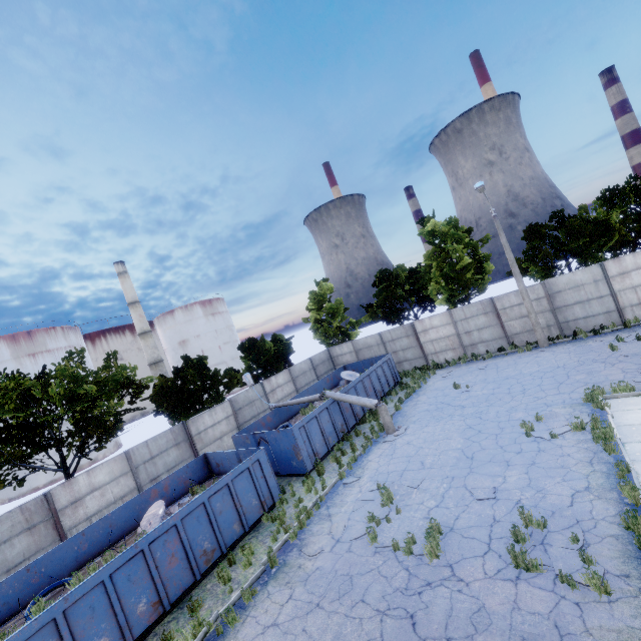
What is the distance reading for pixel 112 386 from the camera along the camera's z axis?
17.7m

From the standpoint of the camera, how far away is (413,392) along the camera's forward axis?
20094 millimetres

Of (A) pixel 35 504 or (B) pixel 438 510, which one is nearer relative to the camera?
(B) pixel 438 510

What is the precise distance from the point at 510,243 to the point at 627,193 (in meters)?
66.3

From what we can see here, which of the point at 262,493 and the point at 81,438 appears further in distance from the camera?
the point at 81,438

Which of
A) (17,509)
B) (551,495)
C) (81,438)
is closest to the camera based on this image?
(551,495)

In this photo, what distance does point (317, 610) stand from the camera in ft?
24.1

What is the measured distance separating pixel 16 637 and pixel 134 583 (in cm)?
231

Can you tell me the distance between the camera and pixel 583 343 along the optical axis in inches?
698

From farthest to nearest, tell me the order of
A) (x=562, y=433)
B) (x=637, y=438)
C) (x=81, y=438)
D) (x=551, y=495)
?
(x=81, y=438), (x=562, y=433), (x=637, y=438), (x=551, y=495)

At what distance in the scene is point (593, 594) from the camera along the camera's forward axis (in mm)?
5625

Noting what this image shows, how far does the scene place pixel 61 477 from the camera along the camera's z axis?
35.5 metres

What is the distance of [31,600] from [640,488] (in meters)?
17.0

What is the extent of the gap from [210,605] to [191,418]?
34.0ft

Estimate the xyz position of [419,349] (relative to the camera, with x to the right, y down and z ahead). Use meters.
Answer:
(7.70, 2.23, 25.02)

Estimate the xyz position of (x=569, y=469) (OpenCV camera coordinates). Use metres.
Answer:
(6.81, 4.07, 8.77)

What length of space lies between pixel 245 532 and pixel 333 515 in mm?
3201

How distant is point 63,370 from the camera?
16.6 meters

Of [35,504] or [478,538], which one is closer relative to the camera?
[478,538]

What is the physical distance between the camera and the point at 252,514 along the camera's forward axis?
458 inches

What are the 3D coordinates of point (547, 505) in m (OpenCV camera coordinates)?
(5.57, 4.54, 7.87)

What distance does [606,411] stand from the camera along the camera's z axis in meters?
10.7

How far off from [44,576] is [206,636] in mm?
6498
